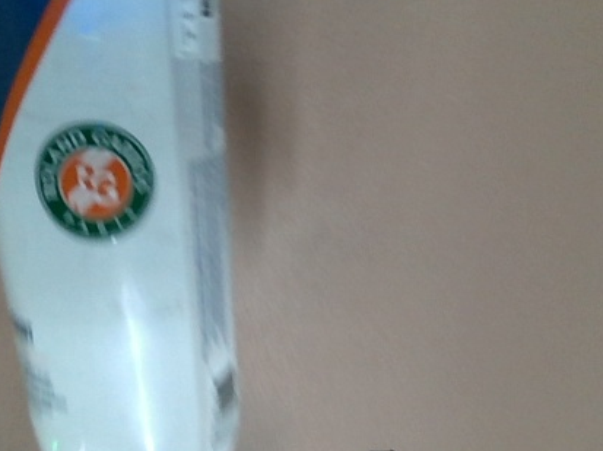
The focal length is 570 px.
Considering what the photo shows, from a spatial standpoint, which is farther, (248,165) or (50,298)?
(248,165)

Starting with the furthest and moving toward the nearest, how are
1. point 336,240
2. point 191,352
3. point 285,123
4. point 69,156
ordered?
point 336,240 → point 285,123 → point 191,352 → point 69,156

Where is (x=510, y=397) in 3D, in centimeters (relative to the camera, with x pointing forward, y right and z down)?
(28.4, 10.2, 8.5)

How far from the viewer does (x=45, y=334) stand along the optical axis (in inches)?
5.16

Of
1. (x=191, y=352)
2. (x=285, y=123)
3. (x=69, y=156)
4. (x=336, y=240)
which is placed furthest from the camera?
(x=336, y=240)

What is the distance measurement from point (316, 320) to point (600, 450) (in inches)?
7.17

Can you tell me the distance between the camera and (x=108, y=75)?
112mm

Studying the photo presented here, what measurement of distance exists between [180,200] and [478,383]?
20.5cm

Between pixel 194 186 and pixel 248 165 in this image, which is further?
pixel 248 165

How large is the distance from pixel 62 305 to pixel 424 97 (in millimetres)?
155

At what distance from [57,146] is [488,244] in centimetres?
19.2

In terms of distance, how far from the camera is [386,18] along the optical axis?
0.210 meters

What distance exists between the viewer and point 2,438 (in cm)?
23.1

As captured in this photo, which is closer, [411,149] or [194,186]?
[194,186]

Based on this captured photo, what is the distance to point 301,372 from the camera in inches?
9.97

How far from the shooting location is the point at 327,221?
23.3 centimetres

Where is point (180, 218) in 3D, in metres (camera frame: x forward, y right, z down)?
(0.128, -0.028, -0.002)

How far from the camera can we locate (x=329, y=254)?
238 millimetres

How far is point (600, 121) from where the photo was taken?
24.3 centimetres

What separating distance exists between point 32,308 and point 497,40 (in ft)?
0.615

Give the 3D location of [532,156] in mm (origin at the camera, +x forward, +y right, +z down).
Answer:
(243, 93, -28)

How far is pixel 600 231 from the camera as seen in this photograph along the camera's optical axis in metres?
0.263

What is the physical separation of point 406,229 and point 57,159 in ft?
0.519
